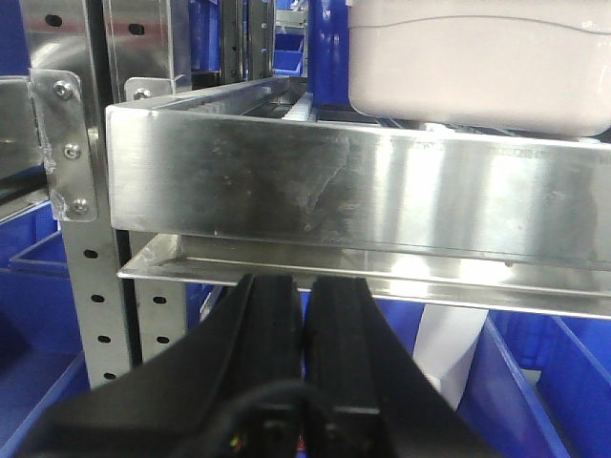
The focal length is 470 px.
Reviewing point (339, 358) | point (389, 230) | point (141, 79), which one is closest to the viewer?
point (339, 358)

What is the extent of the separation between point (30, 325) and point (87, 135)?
73.6 cm

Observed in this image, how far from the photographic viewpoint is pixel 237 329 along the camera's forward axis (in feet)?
0.28

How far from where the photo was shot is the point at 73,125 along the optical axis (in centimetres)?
35.6

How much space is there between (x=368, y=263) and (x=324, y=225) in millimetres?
50

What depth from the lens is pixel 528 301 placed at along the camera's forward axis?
273 mm

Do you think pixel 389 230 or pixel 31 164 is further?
pixel 31 164

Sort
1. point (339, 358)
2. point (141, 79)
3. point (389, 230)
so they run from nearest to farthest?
point (339, 358), point (389, 230), point (141, 79)

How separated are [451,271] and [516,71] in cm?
25.8

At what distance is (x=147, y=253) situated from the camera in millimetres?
302

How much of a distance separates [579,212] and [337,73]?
40.3cm

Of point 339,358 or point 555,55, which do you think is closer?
point 339,358

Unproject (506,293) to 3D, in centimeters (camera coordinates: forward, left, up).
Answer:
(28.0, -12.3, -4.9)

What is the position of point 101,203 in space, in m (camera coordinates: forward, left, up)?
(0.385, 0.158, 0.005)

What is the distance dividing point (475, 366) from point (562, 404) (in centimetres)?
15.7

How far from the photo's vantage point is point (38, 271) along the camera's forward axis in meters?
0.88

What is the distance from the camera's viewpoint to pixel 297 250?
29.1 cm

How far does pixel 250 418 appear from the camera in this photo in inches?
2.62

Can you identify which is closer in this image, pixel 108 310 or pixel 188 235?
pixel 188 235

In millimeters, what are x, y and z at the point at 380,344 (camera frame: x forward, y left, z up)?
(84, -15, -24)

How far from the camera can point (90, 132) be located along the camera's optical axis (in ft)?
1.17

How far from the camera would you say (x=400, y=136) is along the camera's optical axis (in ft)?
0.80
